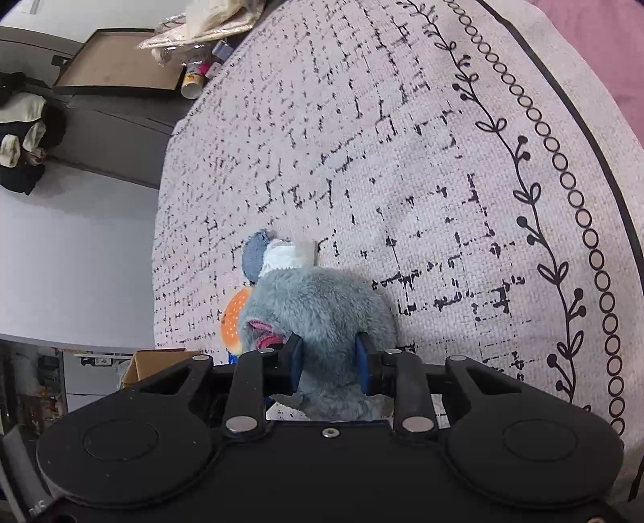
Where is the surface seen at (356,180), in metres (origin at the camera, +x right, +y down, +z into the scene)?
(0.017, -0.057, 0.195)

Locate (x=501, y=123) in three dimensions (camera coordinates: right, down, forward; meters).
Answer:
(0.099, -0.083, 0.140)

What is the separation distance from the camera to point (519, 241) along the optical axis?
0.434ft

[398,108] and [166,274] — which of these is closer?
[398,108]

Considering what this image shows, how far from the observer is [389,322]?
0.160 meters

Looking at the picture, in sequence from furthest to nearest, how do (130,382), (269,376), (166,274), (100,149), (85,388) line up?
(85,388), (100,149), (166,274), (130,382), (269,376)

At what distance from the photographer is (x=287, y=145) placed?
26.8 centimetres

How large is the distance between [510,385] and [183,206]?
1.646ft

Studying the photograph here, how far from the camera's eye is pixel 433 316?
0.156 metres

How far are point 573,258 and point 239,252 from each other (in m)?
0.290

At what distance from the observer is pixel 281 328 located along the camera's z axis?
0.143m

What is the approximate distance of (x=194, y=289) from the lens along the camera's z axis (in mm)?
387

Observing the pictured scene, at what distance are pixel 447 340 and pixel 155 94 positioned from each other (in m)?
0.856

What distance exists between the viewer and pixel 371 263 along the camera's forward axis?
183 mm

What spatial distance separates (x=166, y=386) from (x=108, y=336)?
1428 mm

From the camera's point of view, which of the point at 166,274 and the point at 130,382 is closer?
the point at 130,382

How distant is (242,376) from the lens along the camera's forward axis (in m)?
0.079

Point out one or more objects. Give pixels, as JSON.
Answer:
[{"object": "burger plush", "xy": [231, 322]}]
